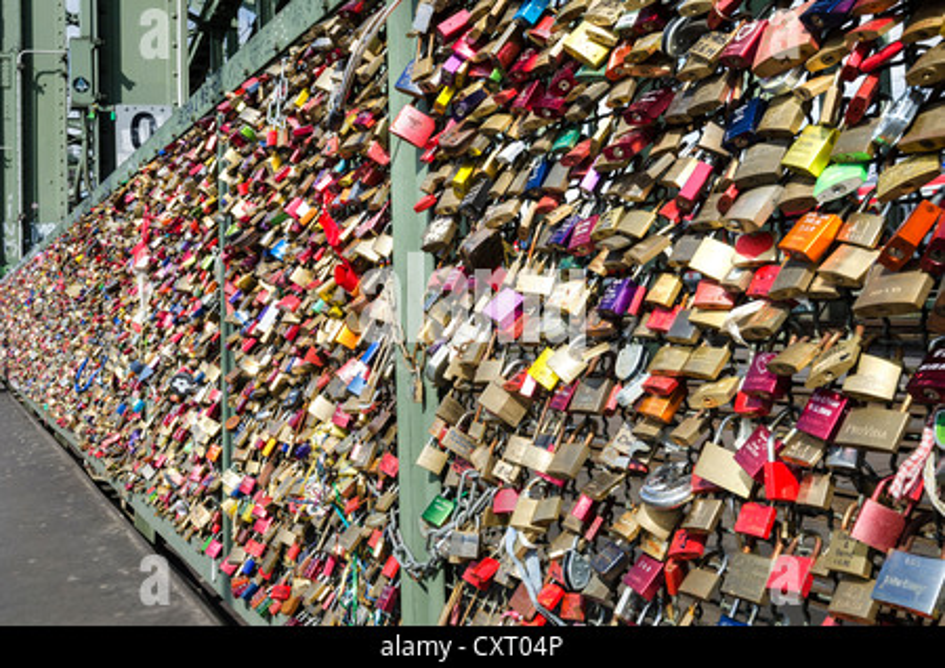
From the lens, the green padlock seen at (838, 181) is about 0.836m away.
Straight-line distance, the red padlock seen at (794, 570) to the brass padlock seen at (893, 293): 0.206m.
The distance from the camera to the yellow padlock seen at (811, 152) is 0.854m.
